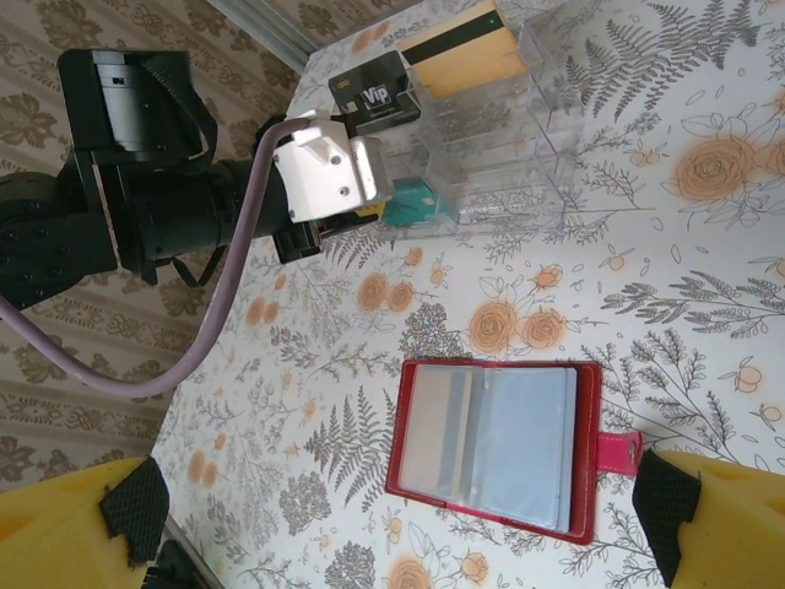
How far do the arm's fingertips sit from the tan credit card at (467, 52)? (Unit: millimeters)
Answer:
Roughly 317 millimeters.
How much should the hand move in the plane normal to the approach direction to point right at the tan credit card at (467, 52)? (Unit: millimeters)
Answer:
Right: 51 millimeters; up: 84 millimeters.
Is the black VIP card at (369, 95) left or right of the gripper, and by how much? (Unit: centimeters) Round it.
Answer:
Left: 2 centimeters.
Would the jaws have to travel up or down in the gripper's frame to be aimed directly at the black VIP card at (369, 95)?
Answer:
Up.
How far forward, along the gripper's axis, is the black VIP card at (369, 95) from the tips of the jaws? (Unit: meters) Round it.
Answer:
Roughly 0.37 meters.
